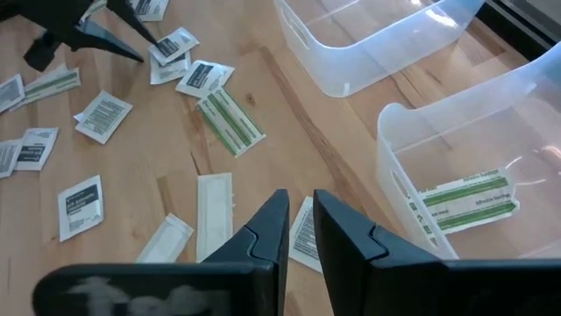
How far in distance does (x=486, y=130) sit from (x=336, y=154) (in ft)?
0.467

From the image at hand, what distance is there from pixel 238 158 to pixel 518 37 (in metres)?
0.316

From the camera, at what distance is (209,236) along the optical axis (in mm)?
265

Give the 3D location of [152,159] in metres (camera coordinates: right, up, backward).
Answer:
(-0.138, -0.004, -0.311)

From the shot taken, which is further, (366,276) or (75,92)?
(75,92)

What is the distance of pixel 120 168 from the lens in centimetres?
31.2

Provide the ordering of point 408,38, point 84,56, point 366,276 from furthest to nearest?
point 84,56
point 408,38
point 366,276

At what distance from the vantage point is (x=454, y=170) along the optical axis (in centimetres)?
25.5

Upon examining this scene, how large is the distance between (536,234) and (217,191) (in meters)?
0.273

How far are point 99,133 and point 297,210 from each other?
0.826ft

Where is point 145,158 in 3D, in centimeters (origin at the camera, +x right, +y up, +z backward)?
(-14.7, -0.3, -31.3)

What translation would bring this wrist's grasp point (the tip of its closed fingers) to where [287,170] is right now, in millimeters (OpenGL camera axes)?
(-2, 4, -172)

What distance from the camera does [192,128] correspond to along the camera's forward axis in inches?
12.60

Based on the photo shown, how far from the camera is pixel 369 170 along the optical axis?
0.269m

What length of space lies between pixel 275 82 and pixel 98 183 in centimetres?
22.5

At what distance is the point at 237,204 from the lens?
0.274 m

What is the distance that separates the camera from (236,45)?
0.365 meters

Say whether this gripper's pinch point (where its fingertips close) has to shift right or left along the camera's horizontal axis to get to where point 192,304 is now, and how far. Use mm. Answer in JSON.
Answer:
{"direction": "left", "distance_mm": 21}

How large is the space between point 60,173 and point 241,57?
249 mm

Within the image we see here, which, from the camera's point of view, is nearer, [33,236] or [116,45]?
[33,236]

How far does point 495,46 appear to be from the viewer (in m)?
0.304

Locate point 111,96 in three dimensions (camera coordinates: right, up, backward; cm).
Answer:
(-21.1, 7.6, -35.7)

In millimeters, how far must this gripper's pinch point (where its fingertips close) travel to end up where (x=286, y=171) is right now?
172

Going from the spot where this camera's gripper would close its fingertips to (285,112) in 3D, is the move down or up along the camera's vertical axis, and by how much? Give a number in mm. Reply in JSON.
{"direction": "up", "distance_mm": 65}

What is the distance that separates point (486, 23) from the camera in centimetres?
31.7

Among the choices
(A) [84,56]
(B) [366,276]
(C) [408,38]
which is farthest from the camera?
(A) [84,56]

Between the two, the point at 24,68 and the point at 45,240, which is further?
the point at 24,68
